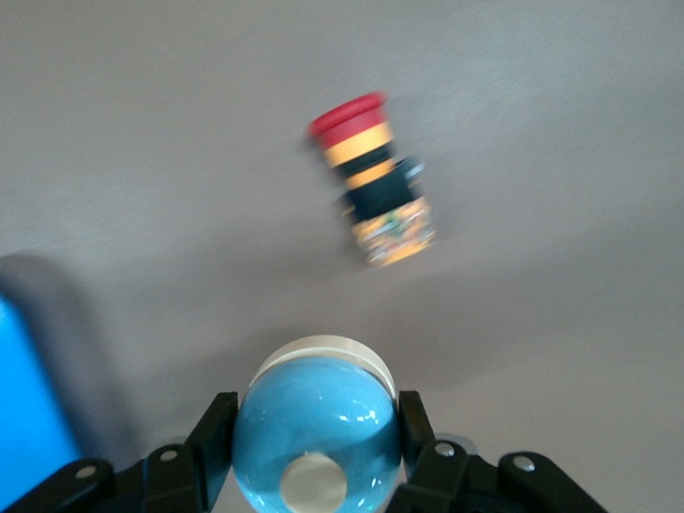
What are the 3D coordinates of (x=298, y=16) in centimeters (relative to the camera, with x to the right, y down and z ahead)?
(-2.3, -12.2, 20.8)

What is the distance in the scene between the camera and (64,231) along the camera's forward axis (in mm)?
230

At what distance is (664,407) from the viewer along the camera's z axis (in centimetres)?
23.7

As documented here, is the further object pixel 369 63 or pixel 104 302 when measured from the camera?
pixel 104 302

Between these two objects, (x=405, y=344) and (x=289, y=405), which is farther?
(x=405, y=344)

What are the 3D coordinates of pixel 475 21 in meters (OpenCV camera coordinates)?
(0.066, -0.119, 0.206)

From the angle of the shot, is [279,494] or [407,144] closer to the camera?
[279,494]

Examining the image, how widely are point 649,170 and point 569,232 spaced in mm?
51

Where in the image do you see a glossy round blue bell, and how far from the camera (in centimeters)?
(313,433), 12.3 centimeters

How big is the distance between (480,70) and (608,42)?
0.212ft

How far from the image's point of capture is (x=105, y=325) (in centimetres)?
23.9

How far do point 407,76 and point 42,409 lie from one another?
258mm

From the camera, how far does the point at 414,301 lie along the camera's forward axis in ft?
0.758

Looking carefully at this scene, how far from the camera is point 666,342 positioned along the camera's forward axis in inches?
9.04

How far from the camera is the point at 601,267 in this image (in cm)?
22.4

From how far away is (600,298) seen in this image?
227 mm

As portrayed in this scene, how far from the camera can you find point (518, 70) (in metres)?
0.209

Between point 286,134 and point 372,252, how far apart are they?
3.08 inches
